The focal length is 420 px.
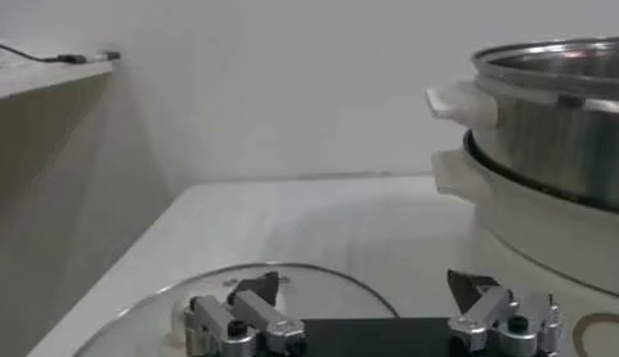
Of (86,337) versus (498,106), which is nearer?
(498,106)

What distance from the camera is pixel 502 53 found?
0.384m

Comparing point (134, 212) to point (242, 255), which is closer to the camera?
point (242, 255)

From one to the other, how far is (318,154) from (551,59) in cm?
38.1

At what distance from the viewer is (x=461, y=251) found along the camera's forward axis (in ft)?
1.529

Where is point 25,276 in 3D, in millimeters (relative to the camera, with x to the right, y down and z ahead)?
(-552, 191, 863)

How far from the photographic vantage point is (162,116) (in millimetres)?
706

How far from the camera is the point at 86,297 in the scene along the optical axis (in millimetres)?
461

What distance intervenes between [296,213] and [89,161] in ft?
1.306

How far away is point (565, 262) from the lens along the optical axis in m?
0.259

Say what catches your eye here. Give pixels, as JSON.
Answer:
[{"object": "round glass lid", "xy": [133, 338]}]

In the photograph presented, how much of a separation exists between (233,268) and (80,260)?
1.654ft

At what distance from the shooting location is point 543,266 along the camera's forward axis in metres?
0.277

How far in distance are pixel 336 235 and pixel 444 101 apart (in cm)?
26.2

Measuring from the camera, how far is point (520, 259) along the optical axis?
292 mm

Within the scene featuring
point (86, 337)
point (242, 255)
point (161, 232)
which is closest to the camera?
point (86, 337)

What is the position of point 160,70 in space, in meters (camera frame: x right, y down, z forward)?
(-0.231, -0.168, 0.678)

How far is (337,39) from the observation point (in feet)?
2.052
